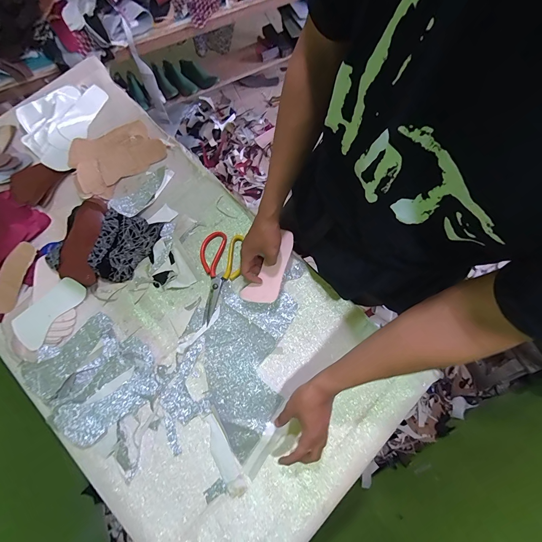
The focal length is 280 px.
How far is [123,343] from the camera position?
594mm

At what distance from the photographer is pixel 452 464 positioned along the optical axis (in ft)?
3.168

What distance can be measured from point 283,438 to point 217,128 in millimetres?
1592

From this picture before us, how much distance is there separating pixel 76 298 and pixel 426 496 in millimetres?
1119

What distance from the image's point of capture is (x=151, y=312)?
0.621 meters

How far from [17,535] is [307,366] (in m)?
1.378

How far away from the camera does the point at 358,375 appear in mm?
427

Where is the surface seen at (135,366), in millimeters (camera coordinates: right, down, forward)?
(-270, 192, 568)

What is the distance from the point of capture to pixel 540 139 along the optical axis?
195 mm

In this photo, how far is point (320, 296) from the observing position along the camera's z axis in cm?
63.0

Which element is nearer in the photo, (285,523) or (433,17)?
(433,17)

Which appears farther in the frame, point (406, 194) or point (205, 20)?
point (205, 20)

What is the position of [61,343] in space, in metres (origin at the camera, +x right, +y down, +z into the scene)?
(-0.438, 0.152, 0.595)

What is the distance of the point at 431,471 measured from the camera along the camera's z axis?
96.0 cm

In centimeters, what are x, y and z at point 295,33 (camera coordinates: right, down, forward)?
(11.7, -114.1, 136.8)

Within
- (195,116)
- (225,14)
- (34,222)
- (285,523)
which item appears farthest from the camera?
(195,116)

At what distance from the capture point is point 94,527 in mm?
1171

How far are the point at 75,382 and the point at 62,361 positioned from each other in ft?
0.180

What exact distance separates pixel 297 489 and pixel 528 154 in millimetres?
601

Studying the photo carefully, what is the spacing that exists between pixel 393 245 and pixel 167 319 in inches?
18.66

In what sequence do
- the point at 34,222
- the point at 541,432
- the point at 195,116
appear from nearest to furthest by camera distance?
the point at 34,222
the point at 541,432
the point at 195,116

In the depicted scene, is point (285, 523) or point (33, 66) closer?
point (285, 523)

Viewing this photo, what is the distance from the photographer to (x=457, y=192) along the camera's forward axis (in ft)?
0.869
